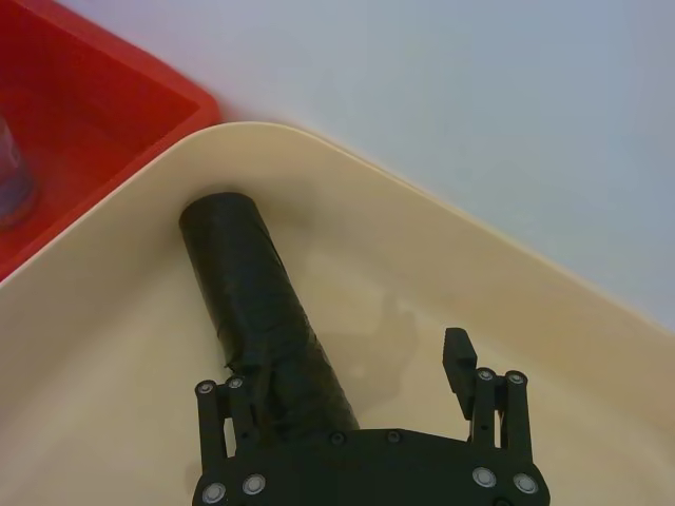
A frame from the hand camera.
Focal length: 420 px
Input: Please tell me the depth of the spot at pixel 315,139 as seen from the camera. Report lengths in inches.
Output: 7.9 inches.
Input: From the spot at pixel 654,23, how far is the spot at pixel 197,355? Report lengths in inches.
Output: 8.8 inches.
Input: how far apart the spot at pixel 65,318 and the spot at pixel 564,139
Report lengths in inches.
Output: 8.4 inches.
Input: The spot at pixel 564,139 — depth? Report lengths in inches.
Output: 6.3 inches.
Input: Determine the distance from the spot at pixel 606,436 to the spot at pixel 317,65. Report lengths in inches.
Output: 9.9 inches.
Input: Is the spot at pixel 65,318 nearer the camera than the spot at pixel 197,355, or is it the reverse?
Output: The spot at pixel 65,318.
